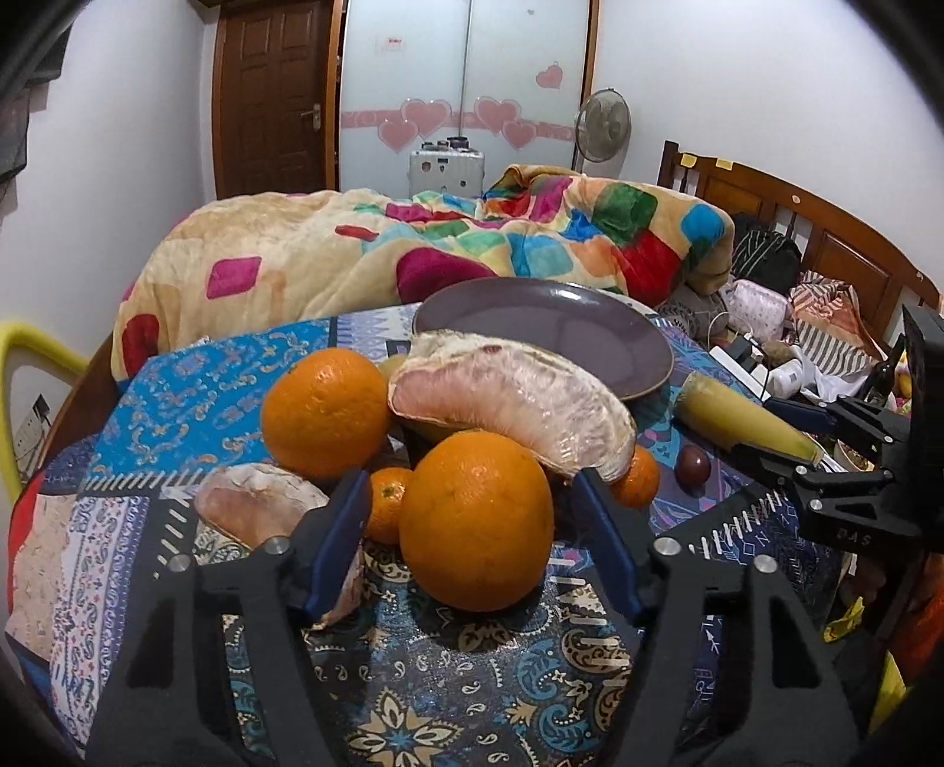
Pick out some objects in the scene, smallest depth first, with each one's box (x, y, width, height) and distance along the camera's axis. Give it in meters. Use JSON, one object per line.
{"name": "orange fruit", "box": [399, 431, 155, 181], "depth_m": 0.095}
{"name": "orange fruit", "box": [364, 467, 49, 78], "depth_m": 0.136}
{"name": "orange fruit", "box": [611, 444, 49, 65], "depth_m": 0.136}
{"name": "orange fruit", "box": [260, 348, 129, 132], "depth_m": 0.139}
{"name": "peeled pomelo segment", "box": [388, 330, 248, 153], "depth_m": 0.149}
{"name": "dark gray plate", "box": [414, 277, 260, 123], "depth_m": 0.289}
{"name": "colorful blanket", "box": [112, 166, 621, 216], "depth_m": 0.457}
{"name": "electric fan", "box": [575, 88, 57, 90], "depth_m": 1.371}

